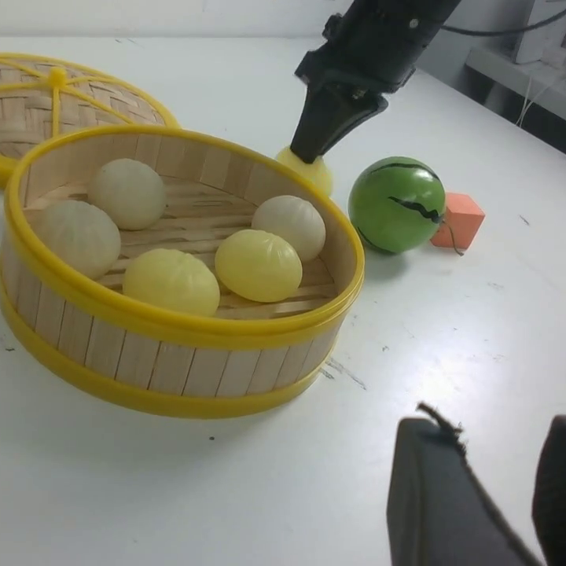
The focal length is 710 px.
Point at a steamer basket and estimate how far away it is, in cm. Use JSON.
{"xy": [174, 364], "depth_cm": 36.3}
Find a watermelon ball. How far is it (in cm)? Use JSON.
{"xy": [398, 191], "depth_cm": 54.2}
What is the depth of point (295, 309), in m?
0.442
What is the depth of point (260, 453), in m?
0.381
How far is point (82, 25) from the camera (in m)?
0.803
